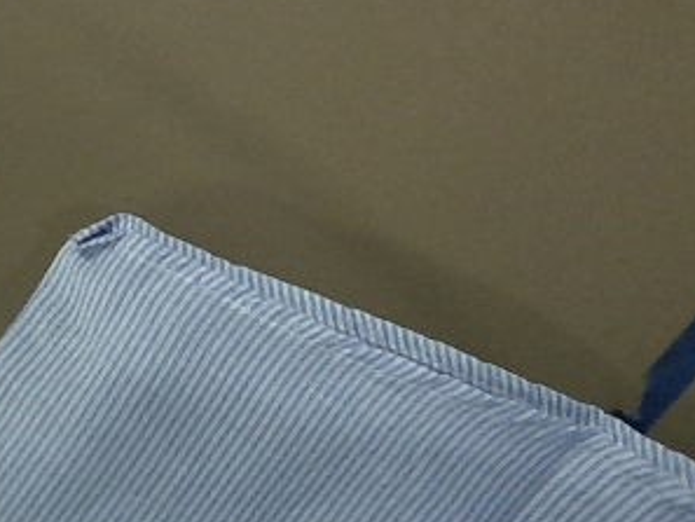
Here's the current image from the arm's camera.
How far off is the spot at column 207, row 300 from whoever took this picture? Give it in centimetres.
28.5 cm
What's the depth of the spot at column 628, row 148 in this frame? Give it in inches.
11.1 in
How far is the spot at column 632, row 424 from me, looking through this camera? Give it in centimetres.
28.2 cm
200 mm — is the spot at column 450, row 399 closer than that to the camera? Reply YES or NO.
NO
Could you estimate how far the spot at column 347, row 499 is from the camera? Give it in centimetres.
28.6 cm
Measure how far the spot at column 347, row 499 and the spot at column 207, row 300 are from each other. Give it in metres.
0.064 m
